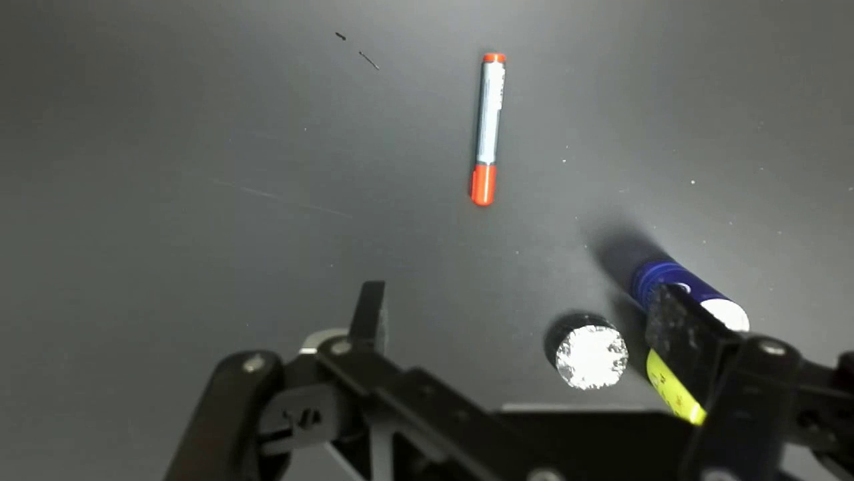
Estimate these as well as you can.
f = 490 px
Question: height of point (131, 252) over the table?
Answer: It's 0.0 cm up.

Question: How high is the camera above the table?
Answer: It's 46.2 cm up.

